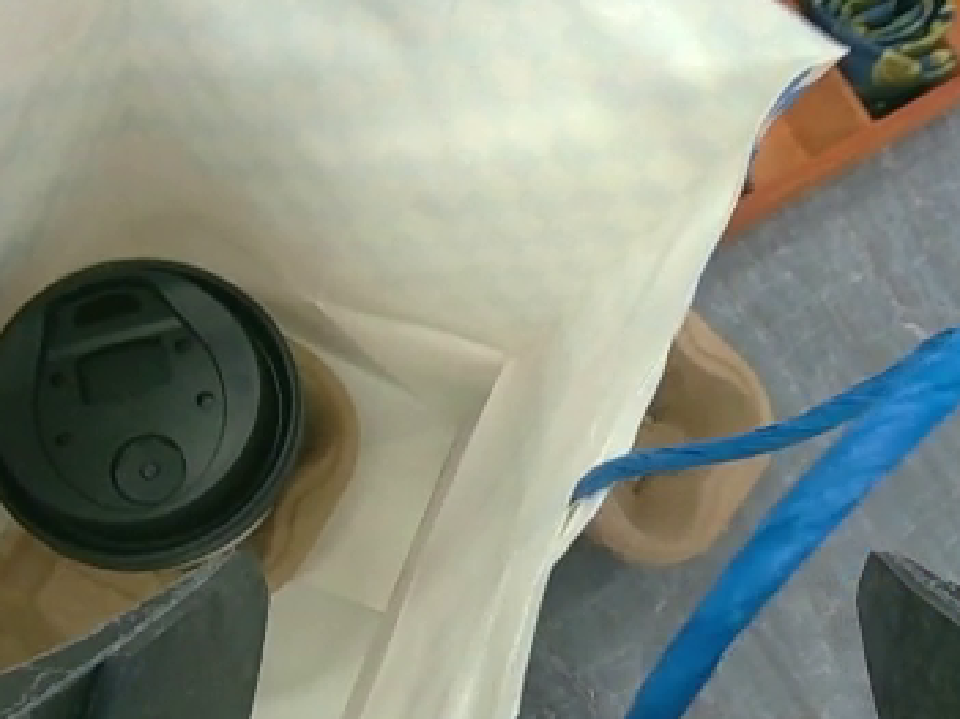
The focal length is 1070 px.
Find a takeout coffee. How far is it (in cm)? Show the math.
Location: (135, 411)
Edges: (136, 261), (136, 572)
Size in the image = 572 - 261 = 311 px
Actual size ≈ 8.6 cm
Distance = focal length · actual size / size in the image = 1070 · 8.6 / 311 = 29.6 cm
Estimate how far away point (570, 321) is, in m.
0.335
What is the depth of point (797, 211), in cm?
55.9
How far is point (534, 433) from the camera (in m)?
0.302
